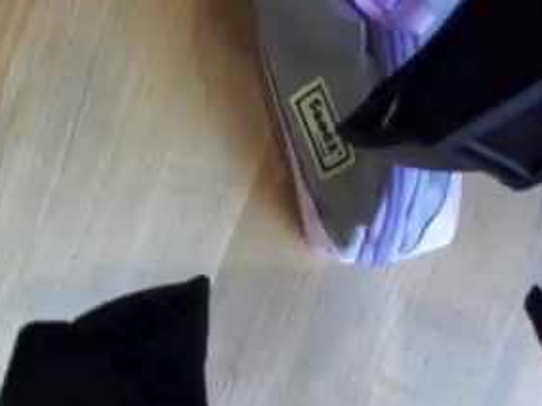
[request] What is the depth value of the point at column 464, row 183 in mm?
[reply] 356mm
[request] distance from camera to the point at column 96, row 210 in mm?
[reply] 343mm
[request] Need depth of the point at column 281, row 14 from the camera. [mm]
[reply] 314mm
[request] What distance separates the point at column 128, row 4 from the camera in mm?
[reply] 356mm
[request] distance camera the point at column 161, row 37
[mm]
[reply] 355mm
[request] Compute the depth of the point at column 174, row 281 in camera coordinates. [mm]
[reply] 341mm
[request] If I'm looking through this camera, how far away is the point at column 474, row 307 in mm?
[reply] 349mm
